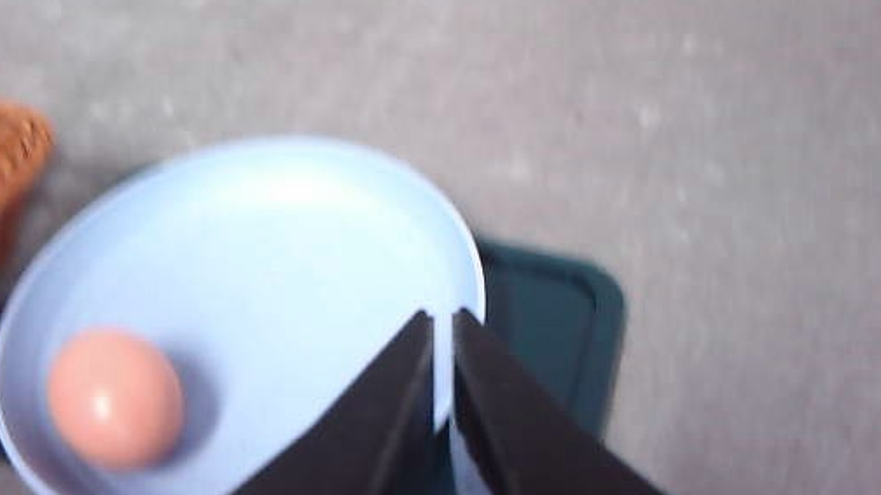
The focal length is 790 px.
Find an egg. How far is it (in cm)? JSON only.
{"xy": [116, 397], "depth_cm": 28.3}
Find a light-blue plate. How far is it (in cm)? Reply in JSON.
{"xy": [268, 259], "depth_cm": 38.1}
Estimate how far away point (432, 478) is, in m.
0.301
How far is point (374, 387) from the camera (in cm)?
9.5
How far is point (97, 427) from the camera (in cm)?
27.6
